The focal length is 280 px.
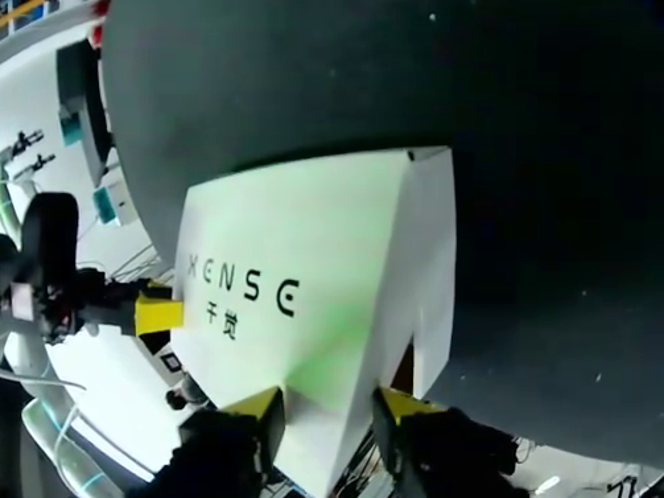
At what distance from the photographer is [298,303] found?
0.351 feet

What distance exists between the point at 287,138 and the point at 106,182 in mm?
2766

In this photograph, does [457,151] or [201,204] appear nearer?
[457,151]

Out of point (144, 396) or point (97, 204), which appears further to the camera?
point (144, 396)

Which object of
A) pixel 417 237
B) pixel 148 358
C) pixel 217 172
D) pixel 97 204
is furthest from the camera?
pixel 148 358

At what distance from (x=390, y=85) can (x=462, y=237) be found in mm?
84

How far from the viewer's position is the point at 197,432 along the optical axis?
0.206 ft

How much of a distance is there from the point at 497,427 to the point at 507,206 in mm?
183

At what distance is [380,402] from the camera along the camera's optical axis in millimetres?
89

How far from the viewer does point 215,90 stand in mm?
195

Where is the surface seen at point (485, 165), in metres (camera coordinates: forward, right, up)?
(0.107, 0.069, 0.039)

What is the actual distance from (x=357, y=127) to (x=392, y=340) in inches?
4.29

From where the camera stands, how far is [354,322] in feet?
0.297

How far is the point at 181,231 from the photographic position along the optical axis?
20.7cm

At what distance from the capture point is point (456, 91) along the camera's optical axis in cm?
9.9

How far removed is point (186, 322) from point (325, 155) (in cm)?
15.2

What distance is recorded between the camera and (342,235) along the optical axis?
3.85 inches

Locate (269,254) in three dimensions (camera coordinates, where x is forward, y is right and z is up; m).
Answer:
(0.121, -0.028, -0.002)

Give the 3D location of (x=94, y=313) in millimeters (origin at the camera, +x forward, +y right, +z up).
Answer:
(136, -167, -39)

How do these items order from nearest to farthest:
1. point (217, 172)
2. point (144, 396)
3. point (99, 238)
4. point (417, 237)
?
point (417, 237)
point (217, 172)
point (99, 238)
point (144, 396)

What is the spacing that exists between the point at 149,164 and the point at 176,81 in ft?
0.689

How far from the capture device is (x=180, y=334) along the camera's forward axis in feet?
0.616

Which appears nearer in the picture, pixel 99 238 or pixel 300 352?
pixel 300 352
